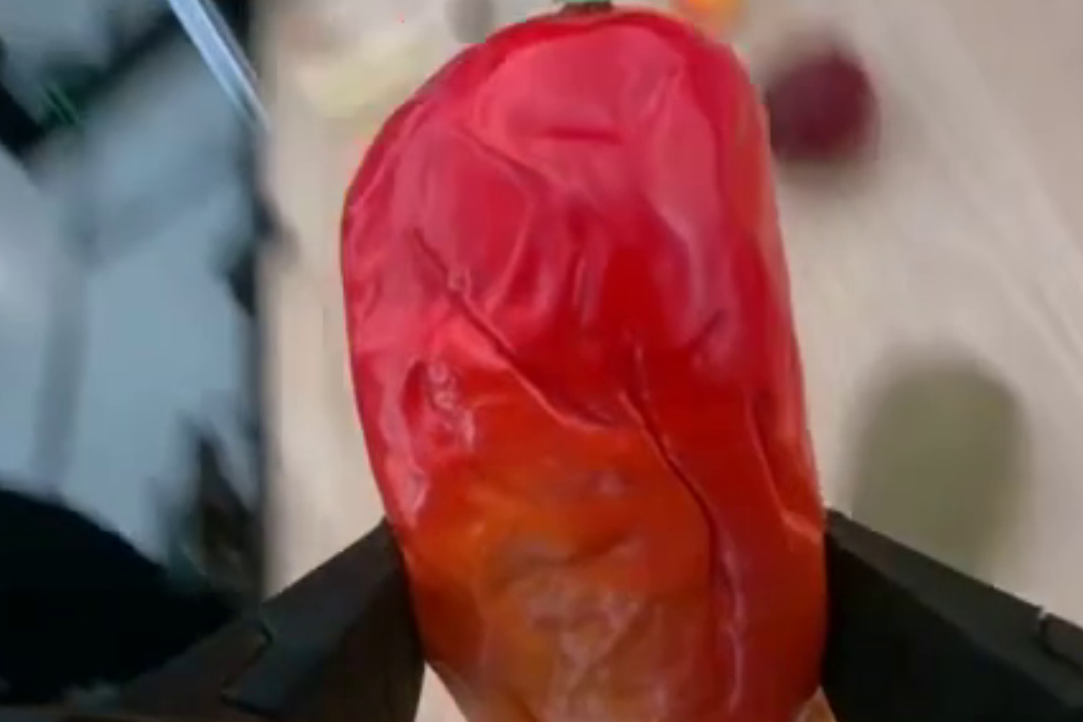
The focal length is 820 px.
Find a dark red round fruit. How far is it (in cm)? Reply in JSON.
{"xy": [817, 95], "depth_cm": 29.6}
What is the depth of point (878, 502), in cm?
23.8
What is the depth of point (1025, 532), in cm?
25.1
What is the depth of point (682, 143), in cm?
8.0
